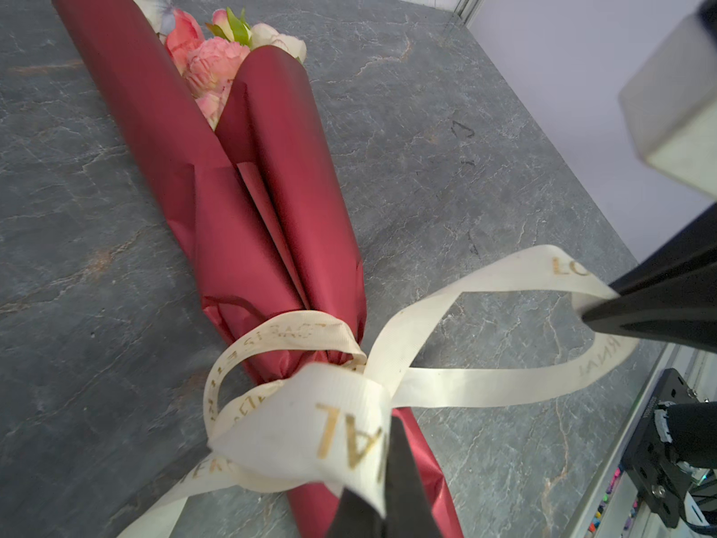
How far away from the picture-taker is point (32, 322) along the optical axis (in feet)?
0.629

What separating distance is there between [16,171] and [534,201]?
556 mm

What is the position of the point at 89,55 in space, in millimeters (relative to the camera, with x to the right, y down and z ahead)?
(-175, -131, 208)

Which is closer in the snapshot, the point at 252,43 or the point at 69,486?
the point at 69,486

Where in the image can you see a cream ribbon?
(304, 419)

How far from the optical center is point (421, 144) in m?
0.401

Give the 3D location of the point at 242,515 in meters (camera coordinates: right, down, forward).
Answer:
(-0.069, 0.138, 0.188)

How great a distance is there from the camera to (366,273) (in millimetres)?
287

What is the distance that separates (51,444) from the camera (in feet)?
0.572

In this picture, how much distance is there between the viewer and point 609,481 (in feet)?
0.970

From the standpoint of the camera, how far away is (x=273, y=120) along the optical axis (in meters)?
0.201

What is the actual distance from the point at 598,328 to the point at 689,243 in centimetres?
5.2

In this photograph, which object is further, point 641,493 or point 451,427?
point 641,493

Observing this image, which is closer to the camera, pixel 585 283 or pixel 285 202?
pixel 585 283

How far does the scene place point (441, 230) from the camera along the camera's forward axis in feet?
1.141

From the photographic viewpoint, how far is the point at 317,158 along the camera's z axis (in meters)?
0.209

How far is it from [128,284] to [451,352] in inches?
10.42

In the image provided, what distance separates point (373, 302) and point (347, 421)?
0.201 metres
